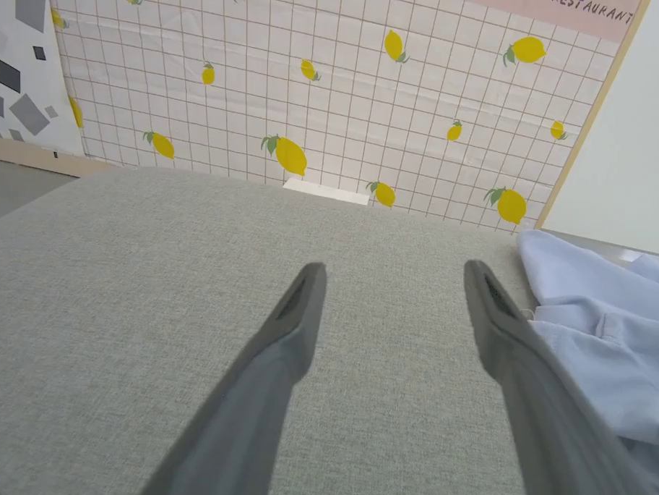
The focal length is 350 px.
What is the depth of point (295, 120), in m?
0.868
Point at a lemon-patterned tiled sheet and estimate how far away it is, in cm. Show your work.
Position in the image: (412, 102)
Edges: (59, 37), (581, 128)
Size in pixels = √((581 − 59)² + (128 − 37)²) = 530 px
Real size ≈ 126.1 cm
Depth = focal length × real size / size in pixels = 350 × 126.1 / 530 = 83.3 cm
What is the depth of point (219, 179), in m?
0.435
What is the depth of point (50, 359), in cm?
19.4
